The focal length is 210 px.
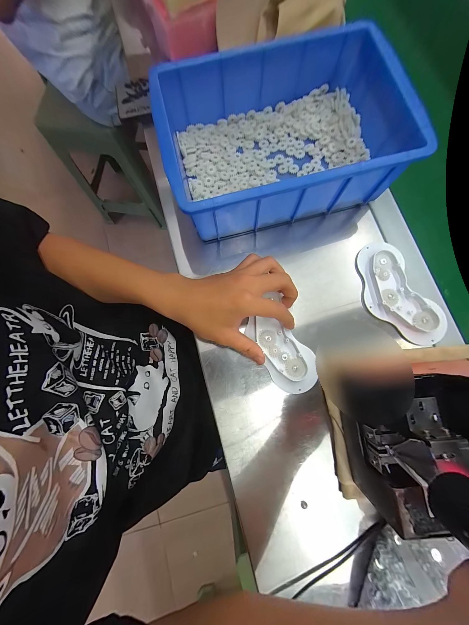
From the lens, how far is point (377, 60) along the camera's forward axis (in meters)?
0.269

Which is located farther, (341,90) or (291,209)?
(341,90)

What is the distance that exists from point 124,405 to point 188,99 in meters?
0.444

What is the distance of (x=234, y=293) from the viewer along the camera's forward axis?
227 mm

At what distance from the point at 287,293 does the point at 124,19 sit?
3.042 ft

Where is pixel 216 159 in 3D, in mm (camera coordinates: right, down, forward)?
(-27, -235, 324)

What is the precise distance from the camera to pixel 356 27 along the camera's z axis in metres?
0.263

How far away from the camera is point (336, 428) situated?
25.1 cm

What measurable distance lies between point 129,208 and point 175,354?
1032mm

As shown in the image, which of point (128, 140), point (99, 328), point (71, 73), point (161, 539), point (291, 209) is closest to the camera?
point (291, 209)

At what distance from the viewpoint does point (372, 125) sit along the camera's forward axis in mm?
299

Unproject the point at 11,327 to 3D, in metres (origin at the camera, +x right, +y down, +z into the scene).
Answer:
(-0.194, 0.013, 0.182)

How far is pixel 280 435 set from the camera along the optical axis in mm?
361

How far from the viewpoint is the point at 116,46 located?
1.584 feet

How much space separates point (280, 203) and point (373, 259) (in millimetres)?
152

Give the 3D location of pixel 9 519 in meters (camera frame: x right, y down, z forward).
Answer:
(-0.154, 0.142, 0.144)

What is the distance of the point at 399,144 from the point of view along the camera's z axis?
259 mm

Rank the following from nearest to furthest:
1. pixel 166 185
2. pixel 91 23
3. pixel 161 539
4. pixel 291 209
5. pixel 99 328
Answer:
pixel 291 209
pixel 99 328
pixel 166 185
pixel 91 23
pixel 161 539

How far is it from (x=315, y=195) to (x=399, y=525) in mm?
330

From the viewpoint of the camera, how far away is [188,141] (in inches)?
12.59

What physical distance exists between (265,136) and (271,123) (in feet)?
0.070
